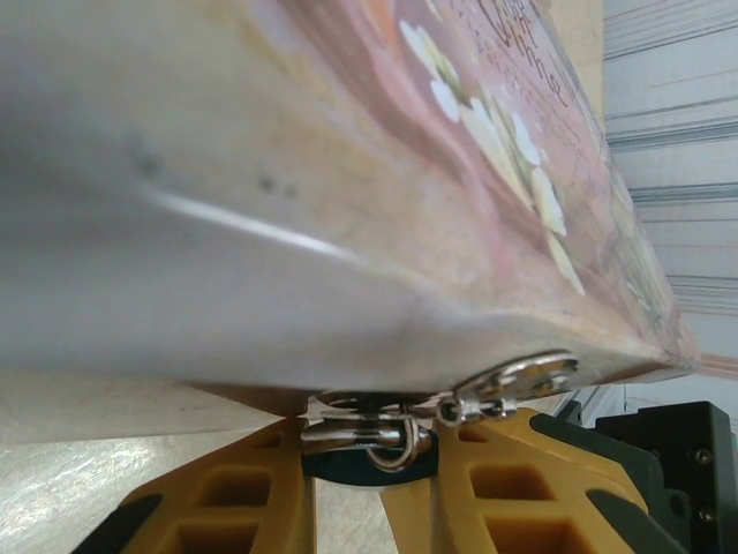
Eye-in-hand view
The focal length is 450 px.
**Question:** Is point [489, 503] nearer the camera than point [725, 255] is?
[A] No [B] Yes
**Answer:** B

**Question:** Is point [250, 454] nearer the camera than point [706, 435] is?
[A] No [B] Yes
**Answer:** B

**Question:** Is point [716, 510] nearer the camera than point [659, 416] is?
[A] No [B] Yes
**Answer:** B

